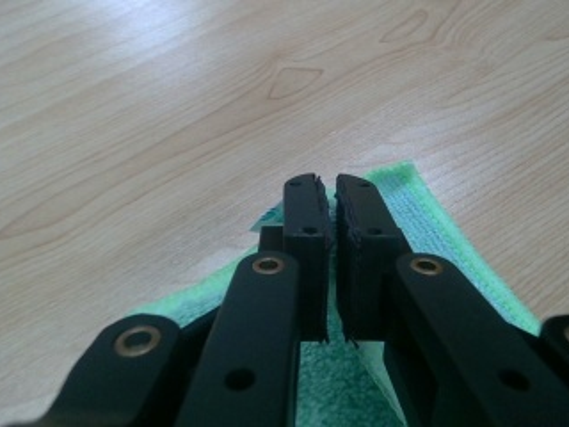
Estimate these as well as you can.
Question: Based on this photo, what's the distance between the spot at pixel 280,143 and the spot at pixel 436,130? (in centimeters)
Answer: The vector from the spot at pixel 280,143 to the spot at pixel 436,130 has a length of 7.2 centimetres.

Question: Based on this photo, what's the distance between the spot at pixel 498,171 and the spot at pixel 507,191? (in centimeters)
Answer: From the spot at pixel 498,171 to the spot at pixel 507,191 it is 1.0 centimetres.

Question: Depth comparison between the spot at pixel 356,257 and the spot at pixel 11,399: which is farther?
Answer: In this photo, of the spot at pixel 356,257 and the spot at pixel 11,399, the more distant one is the spot at pixel 11,399.

